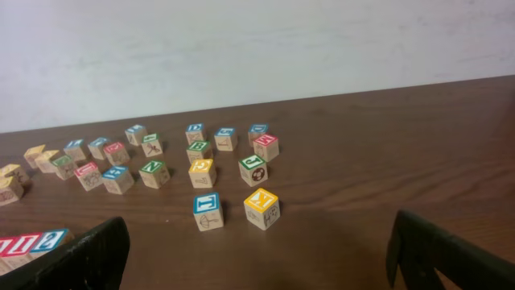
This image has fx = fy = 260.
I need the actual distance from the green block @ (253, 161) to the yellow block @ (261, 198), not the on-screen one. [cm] roughly 7.6 cm
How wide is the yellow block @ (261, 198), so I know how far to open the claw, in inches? Something like 1.1 in.
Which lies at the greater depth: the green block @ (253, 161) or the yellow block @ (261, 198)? I think the green block.
